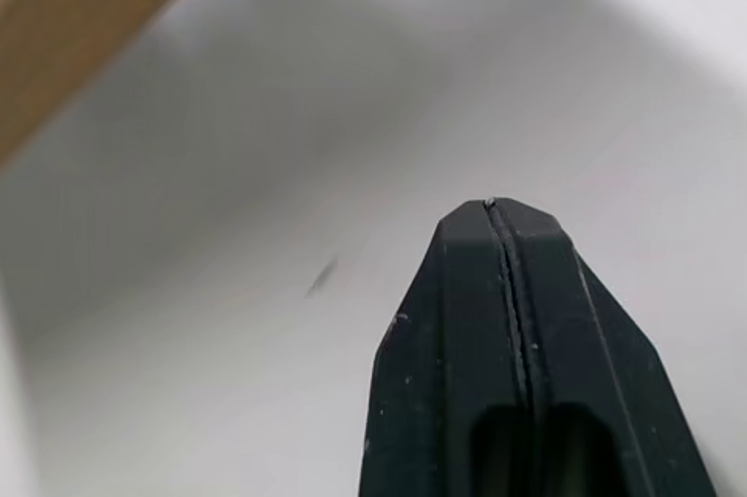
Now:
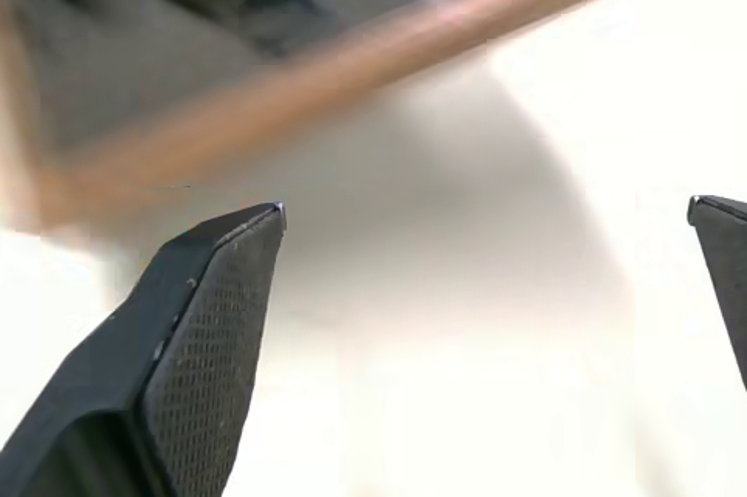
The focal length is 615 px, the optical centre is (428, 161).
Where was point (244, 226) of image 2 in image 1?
on the gripper
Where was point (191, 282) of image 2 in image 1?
on the gripper
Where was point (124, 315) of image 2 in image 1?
on the gripper
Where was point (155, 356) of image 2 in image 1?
on the gripper
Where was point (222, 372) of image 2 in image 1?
on the gripper
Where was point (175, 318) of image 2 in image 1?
on the gripper
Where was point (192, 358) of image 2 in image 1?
on the gripper
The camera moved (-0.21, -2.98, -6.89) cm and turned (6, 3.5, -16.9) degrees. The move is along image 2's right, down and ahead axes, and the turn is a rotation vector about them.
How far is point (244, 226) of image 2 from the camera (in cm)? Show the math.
Match in image 1: it moves with the camera, so can't triangulate
Estimated depth ≈ 8.6 cm
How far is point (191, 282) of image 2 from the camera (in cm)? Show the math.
Match in image 1: it moves with the camera, so can't triangulate
Estimated depth ≈ 6.9 cm
